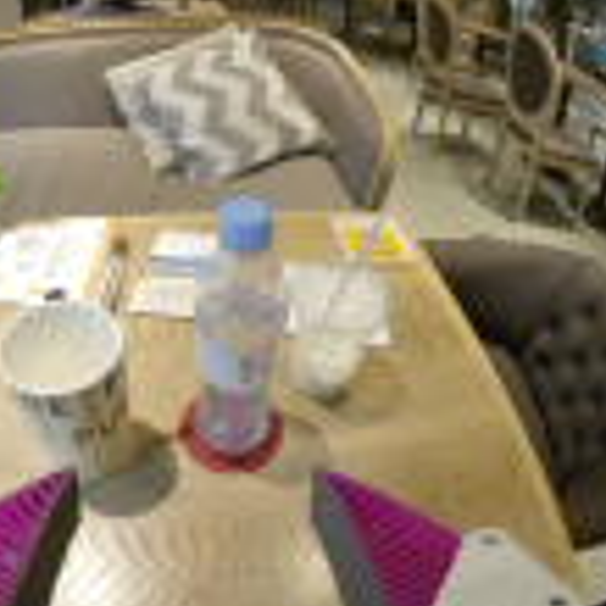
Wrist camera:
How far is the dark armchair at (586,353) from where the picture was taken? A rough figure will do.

around 0.77 m

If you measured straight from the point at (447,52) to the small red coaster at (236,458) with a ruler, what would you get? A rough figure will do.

around 2.76 m

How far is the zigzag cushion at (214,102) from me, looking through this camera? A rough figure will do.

around 1.16 m

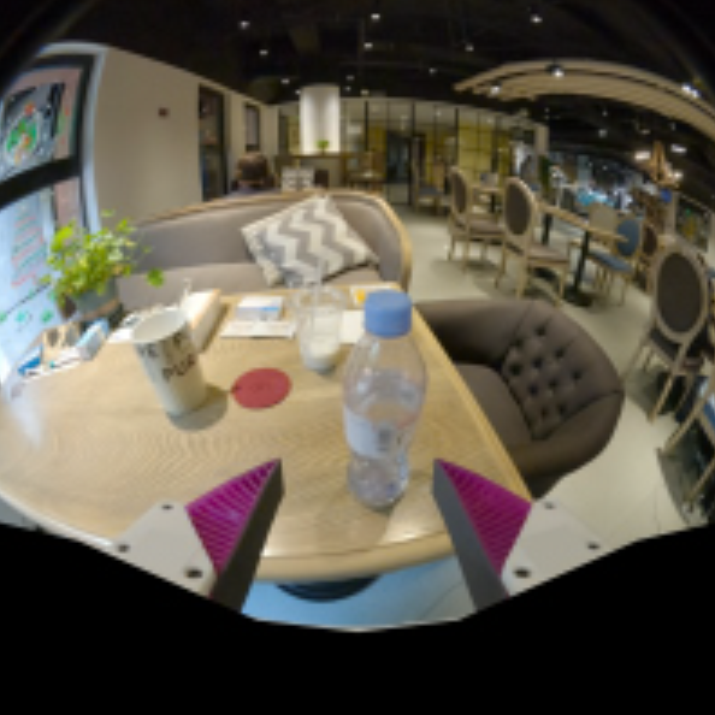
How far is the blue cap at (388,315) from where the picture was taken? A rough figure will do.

around 0.19 m

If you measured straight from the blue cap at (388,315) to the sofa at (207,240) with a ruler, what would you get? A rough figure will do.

around 1.60 m

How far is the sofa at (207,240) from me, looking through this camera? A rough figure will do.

around 1.44 m

